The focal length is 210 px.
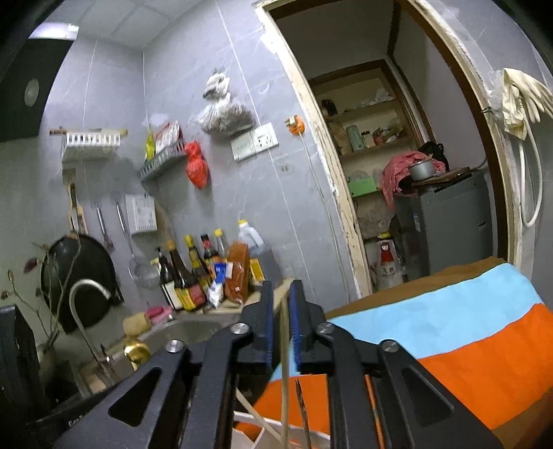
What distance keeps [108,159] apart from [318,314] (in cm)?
99.1

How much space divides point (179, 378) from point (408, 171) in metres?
1.71

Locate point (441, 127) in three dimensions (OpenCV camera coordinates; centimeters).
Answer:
(119.2, -76.6, 105.5)

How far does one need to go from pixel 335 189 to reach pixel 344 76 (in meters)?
1.65

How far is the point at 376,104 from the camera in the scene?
152.3 cm

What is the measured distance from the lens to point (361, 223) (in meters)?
1.86

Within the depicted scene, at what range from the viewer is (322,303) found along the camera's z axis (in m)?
0.75

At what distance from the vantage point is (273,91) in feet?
2.08

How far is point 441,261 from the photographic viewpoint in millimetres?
865

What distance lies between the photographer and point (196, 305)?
68.3cm

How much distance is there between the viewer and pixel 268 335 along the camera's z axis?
7.1 cm

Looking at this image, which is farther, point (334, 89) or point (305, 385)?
point (334, 89)

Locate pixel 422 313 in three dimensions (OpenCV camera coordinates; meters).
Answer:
(0.255, 0.142, 0.293)

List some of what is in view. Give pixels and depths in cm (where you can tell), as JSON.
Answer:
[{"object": "grey appliance", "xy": [446, 228], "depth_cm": 82.5}, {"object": "open doorway", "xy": [397, 173], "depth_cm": 139.7}, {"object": "gold spoon", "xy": [137, 351]}, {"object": "holder", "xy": [249, 432]}]

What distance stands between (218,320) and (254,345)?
58.4 centimetres

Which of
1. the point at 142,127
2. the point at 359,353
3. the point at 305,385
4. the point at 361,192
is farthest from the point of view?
the point at 361,192

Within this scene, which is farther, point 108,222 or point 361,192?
point 361,192

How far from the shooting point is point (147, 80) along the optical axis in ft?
2.68
